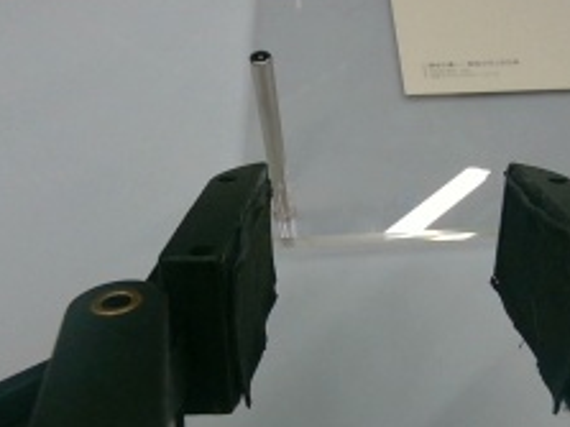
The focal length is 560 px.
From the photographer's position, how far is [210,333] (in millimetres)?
82

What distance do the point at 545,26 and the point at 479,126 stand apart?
0.246 feet

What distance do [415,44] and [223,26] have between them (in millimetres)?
92

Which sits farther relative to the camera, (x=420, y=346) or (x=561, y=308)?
(x=420, y=346)

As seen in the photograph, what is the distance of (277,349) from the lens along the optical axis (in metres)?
0.172

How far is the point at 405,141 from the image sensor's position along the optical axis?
21.7 centimetres

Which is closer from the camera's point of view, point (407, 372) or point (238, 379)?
point (238, 379)

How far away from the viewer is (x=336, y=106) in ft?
0.766

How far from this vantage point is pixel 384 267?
185 mm

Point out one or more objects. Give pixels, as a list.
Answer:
- pin (269, 129)

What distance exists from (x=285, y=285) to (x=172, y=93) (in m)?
0.110

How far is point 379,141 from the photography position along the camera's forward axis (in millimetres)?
218

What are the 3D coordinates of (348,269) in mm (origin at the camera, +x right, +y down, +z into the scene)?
(22, 19, 186)

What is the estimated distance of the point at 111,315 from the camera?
0.074 meters

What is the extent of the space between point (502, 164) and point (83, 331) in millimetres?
175

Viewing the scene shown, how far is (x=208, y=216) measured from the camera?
0.297 feet

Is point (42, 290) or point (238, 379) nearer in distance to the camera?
point (238, 379)

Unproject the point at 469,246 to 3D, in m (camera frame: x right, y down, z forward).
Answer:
(0.064, 0.011, 0.185)
